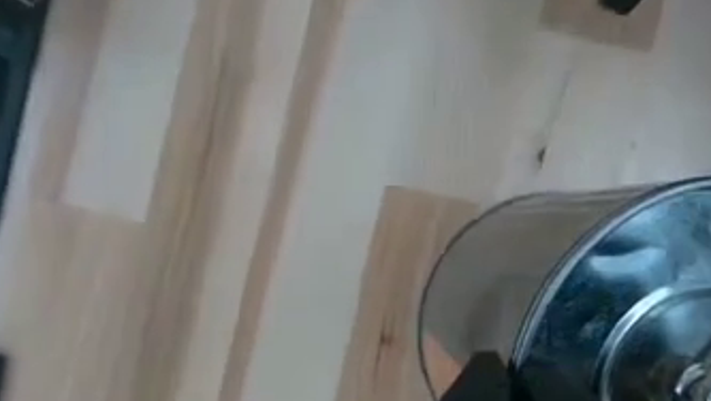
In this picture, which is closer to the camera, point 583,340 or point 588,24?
point 583,340

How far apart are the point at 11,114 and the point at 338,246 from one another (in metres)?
0.135

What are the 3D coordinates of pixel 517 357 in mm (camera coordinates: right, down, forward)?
(23, 23, 97)

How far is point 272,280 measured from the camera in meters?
0.264

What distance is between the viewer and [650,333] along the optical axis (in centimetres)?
11.1

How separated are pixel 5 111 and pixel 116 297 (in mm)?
85

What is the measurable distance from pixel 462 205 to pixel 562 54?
0.234ft

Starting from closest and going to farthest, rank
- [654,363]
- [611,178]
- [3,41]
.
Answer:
[654,363] < [611,178] < [3,41]

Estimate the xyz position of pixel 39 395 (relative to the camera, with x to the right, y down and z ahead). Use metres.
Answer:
(-0.117, 0.073, 0.269)

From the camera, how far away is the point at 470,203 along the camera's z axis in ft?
0.864

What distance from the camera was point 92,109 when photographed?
0.278 meters

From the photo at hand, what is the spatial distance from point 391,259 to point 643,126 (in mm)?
111

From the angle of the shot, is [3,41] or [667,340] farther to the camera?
[3,41]

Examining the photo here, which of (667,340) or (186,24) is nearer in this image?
(667,340)

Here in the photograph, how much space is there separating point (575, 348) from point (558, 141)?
166 mm

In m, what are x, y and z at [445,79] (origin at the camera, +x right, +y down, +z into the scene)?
(0.035, -0.046, 0.269)

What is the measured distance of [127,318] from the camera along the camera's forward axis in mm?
267

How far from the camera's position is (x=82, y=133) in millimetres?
276

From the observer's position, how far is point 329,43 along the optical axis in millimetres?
273

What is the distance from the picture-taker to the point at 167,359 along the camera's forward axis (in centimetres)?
26.4

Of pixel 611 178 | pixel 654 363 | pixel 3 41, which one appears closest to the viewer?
pixel 654 363

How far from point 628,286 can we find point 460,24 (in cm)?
17.9

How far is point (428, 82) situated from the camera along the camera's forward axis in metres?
0.270
